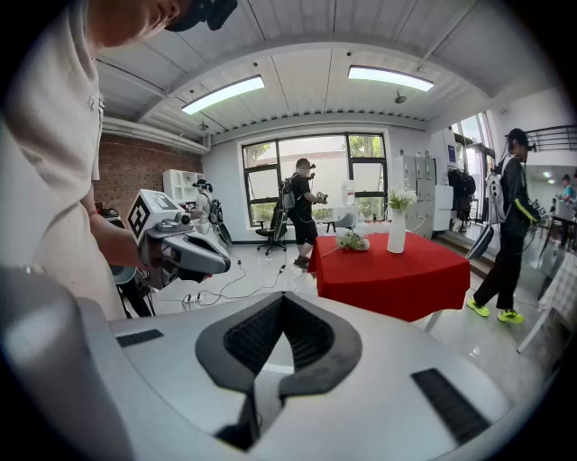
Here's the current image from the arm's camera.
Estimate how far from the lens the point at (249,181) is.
3499 mm
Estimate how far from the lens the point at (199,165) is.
3147 mm
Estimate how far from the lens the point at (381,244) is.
757 mm
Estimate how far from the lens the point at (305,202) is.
1818 mm
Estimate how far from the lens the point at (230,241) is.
2635 mm
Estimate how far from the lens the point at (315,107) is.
2215 mm
